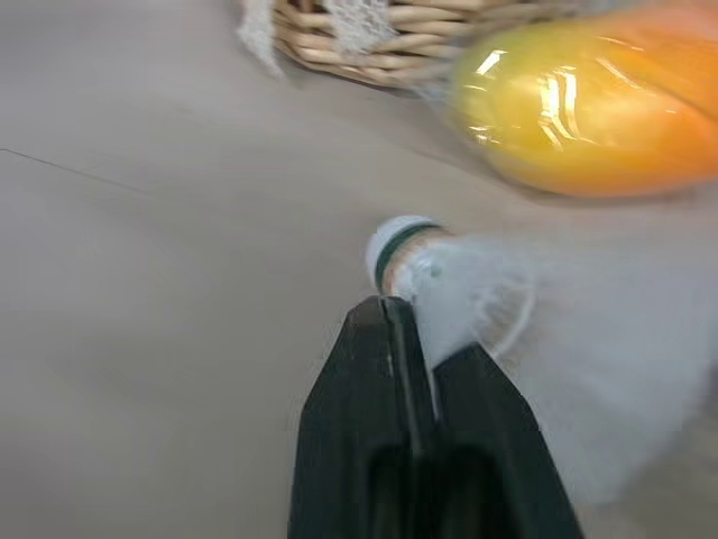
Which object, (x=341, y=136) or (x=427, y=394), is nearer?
(x=427, y=394)

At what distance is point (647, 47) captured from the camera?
0.14 metres

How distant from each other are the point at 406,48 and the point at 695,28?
0.11 meters

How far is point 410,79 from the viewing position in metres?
0.21

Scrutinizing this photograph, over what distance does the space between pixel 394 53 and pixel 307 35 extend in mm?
40

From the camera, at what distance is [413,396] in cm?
6.1

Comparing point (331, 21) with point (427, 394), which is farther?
point (331, 21)

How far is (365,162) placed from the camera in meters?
0.18

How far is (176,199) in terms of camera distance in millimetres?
157

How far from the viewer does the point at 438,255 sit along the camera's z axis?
10.4 centimetres

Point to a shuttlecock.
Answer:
(449, 281)

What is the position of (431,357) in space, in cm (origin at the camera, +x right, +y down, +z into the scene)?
(1.1, 1.4, 6.9)

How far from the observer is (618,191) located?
15.8 centimetres

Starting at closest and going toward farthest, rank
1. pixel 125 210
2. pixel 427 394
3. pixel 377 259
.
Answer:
pixel 427 394, pixel 377 259, pixel 125 210

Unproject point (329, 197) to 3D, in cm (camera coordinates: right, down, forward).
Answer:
(-1.2, -2.8, 16.5)

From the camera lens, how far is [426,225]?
4.90 inches

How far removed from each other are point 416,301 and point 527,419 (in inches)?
1.30
